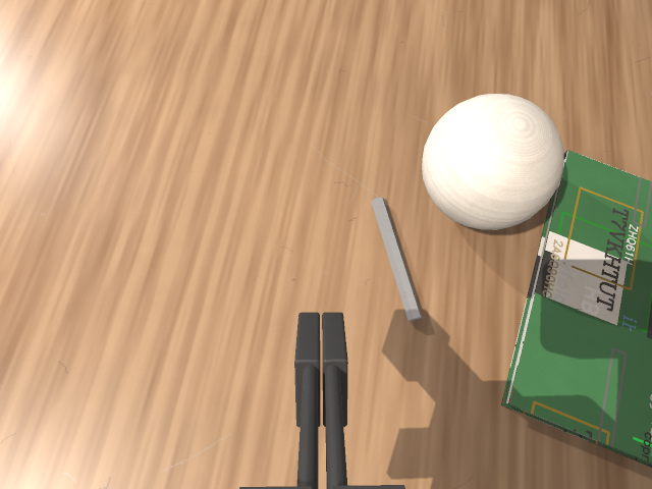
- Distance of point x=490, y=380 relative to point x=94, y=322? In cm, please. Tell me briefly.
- Roughly 20.3cm in a straight line.
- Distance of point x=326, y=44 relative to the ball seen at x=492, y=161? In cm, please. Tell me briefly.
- Roughly 15.5cm in a straight line.
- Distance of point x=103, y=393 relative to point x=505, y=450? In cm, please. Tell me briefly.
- Roughly 19.7cm in a straight line.
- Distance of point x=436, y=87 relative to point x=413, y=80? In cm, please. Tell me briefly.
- Roughly 1.6cm in a straight line.
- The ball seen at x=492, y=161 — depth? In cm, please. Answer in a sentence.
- The camera is 22.4cm from the ball seen at x=492, y=161.
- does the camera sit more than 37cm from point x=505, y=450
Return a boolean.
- False
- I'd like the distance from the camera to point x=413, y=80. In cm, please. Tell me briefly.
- Depth: 31.7cm.
